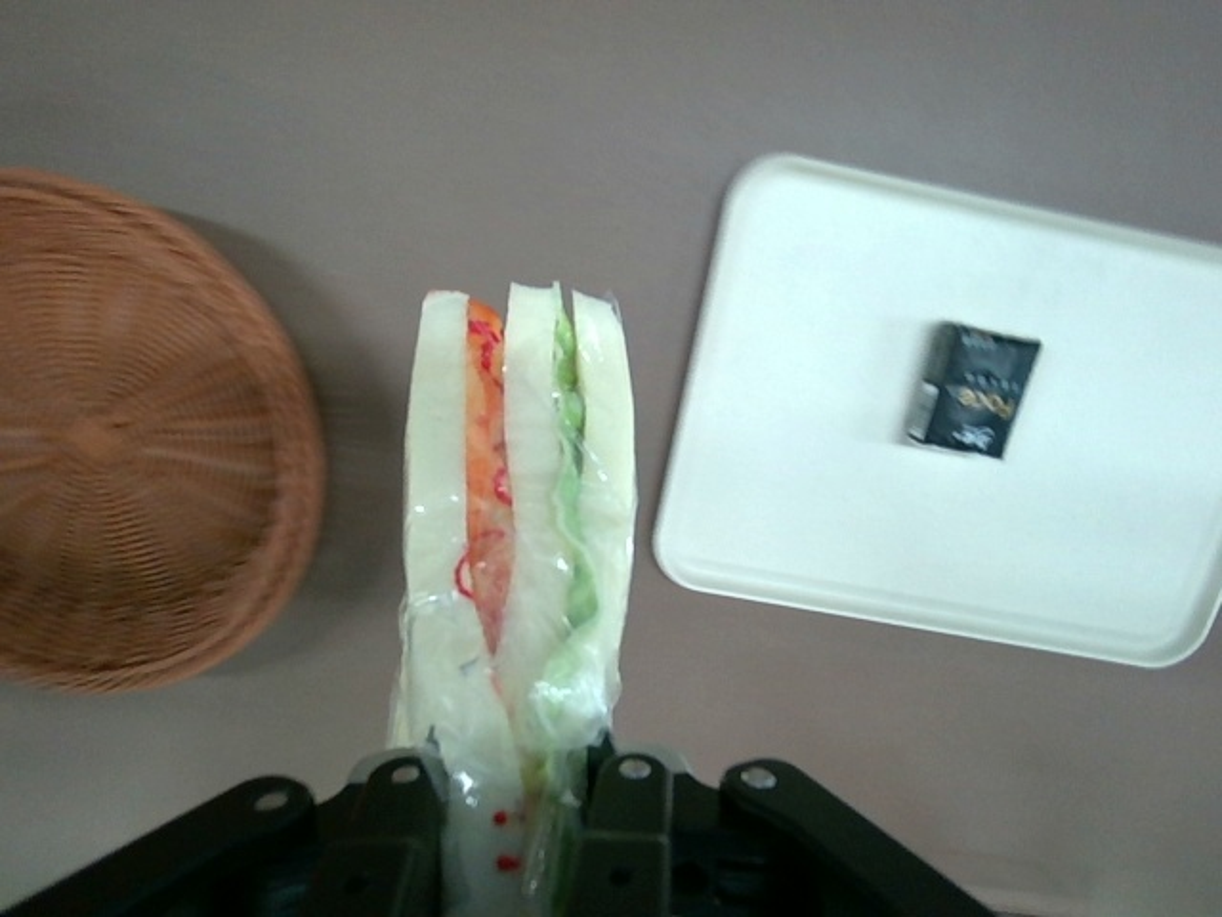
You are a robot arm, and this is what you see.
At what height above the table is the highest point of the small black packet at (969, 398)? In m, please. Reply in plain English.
It reaches 0.032 m.
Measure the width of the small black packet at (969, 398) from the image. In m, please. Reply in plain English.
My estimate is 0.054 m.
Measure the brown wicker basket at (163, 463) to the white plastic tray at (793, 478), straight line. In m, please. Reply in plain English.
About 0.390 m apart.
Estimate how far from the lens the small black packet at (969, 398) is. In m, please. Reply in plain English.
The small black packet at (969, 398) sits about 0.428 m away.
